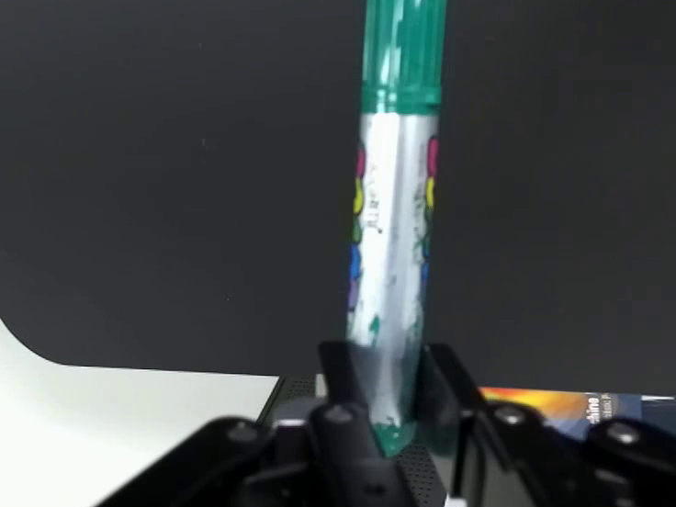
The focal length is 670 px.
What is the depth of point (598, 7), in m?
0.304
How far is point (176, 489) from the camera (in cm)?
10.4
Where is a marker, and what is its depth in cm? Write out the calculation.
Position in the image: (397, 189)
Edge pixels: (354, 212), (431, 217)
Size in pixels = sqrt((431 - 354)^2 + (217 - 212)^2) = 77 px
Actual size: about 1.8 cm
Distance from the camera = focal length * actual size / size in pixels = 670 * 1.8 / 77 = 15.7 cm
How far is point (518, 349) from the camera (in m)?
0.435
